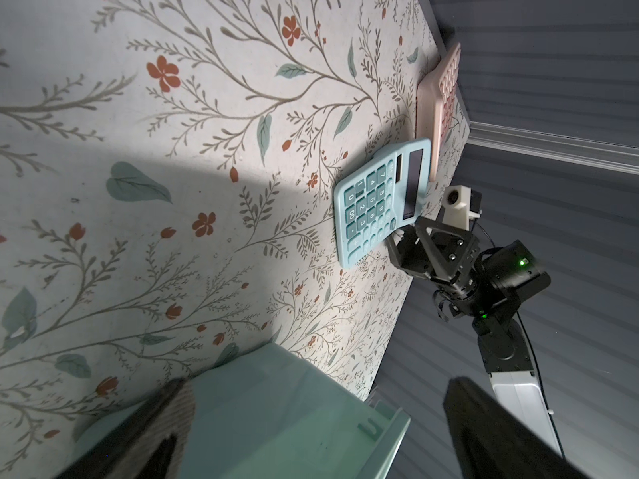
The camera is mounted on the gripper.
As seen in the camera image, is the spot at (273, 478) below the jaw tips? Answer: Yes.
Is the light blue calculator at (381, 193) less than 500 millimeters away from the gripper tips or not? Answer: Yes
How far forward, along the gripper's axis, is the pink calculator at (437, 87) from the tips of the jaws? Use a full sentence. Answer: Measured along the approach axis, the fingertips are short of the pink calculator at (437, 87) by 297 millimeters.
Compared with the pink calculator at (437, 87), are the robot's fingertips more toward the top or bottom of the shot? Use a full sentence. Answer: The robot's fingertips are closer to the bottom edge than the pink calculator at (437, 87).
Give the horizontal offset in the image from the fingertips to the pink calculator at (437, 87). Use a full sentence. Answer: The arm's lateral step to align the jaws with the pink calculator at (437, 87) is 144 millimeters to the right.
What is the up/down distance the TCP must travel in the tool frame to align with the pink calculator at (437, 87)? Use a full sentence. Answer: The tool-frame vertical offset from the gripper line to the pink calculator at (437, 87) comes out to 95 millimeters up.
